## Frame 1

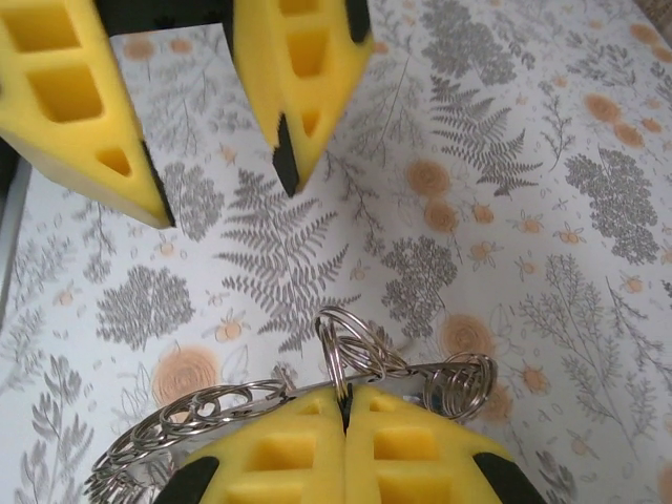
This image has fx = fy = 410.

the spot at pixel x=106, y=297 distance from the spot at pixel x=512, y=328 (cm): 29
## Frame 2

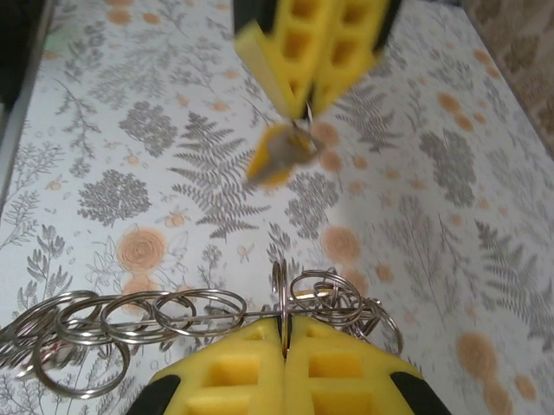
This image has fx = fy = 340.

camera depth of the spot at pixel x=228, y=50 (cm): 45
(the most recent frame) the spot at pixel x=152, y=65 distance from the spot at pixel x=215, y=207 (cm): 20
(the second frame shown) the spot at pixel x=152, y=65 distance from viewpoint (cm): 40
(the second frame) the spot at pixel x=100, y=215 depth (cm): 31
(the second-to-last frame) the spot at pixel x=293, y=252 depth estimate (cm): 31
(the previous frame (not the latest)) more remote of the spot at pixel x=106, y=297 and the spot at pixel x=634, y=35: spot at pixel x=634, y=35
